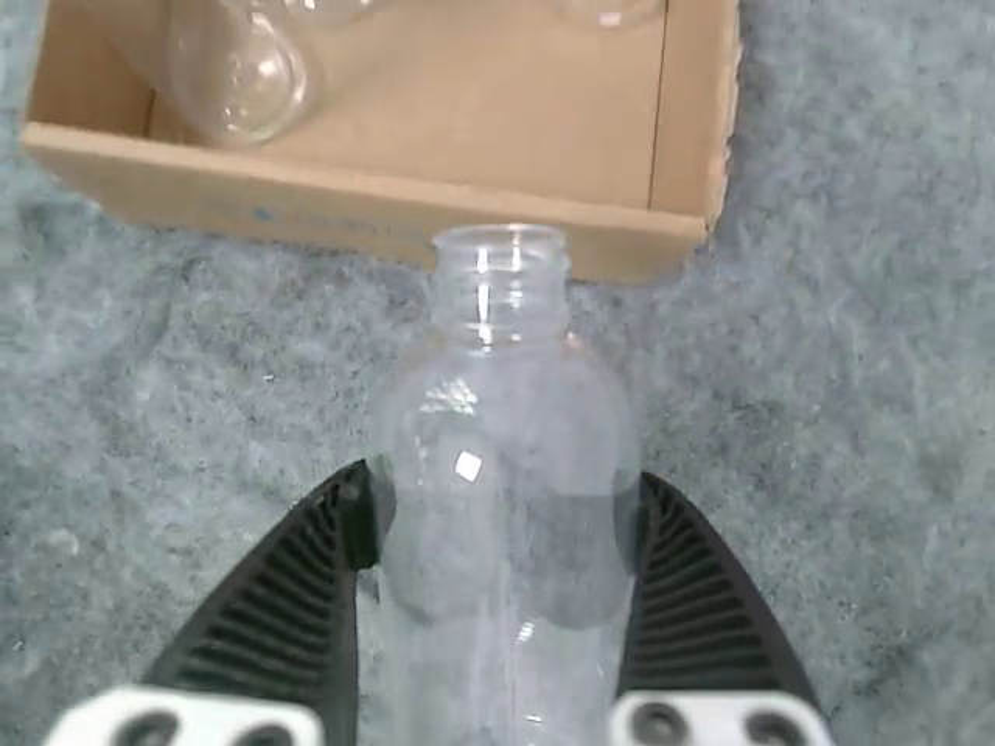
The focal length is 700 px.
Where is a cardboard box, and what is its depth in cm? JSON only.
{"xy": [372, 199], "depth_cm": 15.9}
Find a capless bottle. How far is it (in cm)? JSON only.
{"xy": [501, 404], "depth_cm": 11.5}
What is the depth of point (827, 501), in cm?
21.5
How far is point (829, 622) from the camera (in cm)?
21.0
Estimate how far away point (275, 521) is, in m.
0.20
